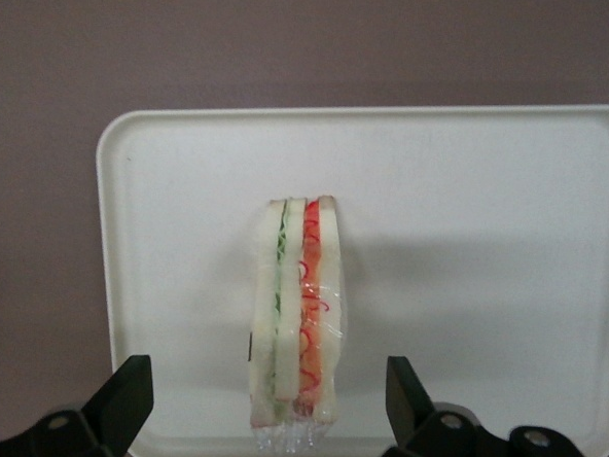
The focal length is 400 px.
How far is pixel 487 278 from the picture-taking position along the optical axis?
0.286 m

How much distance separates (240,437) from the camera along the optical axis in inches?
11.92

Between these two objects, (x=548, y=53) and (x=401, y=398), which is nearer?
(x=401, y=398)

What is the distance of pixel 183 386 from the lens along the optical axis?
299mm

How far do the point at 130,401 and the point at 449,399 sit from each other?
248 millimetres

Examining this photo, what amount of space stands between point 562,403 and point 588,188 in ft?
0.526

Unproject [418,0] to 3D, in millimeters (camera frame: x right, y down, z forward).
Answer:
(75, -151, 265)

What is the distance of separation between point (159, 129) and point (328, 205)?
0.129 metres

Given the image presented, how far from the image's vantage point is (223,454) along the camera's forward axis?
30.2 centimetres

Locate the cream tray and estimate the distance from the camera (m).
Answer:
[464, 249], 0.284 m

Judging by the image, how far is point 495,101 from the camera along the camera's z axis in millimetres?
272

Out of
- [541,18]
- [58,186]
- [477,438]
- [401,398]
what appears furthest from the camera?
[58,186]

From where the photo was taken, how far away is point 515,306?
288 millimetres

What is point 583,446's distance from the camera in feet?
0.984

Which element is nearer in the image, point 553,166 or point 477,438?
point 477,438

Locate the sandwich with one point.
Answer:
[296, 321]

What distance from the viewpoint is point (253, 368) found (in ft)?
0.649

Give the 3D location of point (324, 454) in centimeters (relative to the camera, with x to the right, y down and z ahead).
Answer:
(1.5, 17.4, 30.4)

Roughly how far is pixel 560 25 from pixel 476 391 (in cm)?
26.1
